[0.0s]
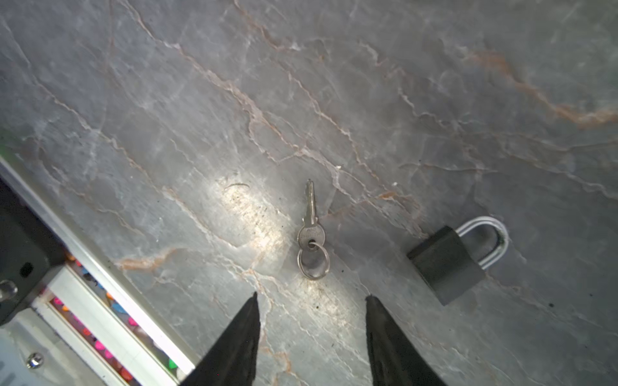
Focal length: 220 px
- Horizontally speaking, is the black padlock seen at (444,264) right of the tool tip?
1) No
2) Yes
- 2)
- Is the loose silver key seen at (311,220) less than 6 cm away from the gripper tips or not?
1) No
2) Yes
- 2)
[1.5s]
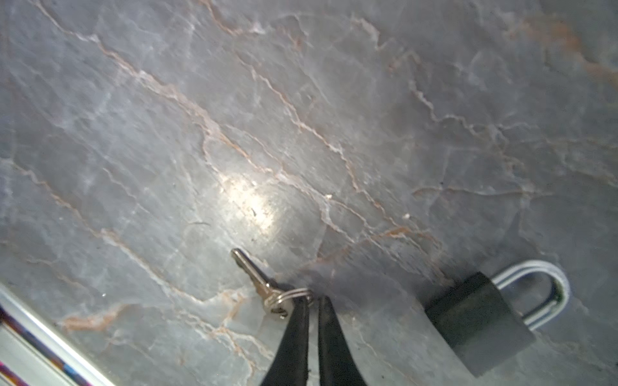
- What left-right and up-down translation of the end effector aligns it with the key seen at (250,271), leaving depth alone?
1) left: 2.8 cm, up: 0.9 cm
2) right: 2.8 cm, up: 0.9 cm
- 1)
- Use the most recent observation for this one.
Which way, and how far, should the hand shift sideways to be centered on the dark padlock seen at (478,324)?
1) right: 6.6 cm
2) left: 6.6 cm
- 1)
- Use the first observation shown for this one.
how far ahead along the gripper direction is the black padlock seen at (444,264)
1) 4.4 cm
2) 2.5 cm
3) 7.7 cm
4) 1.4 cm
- 2)
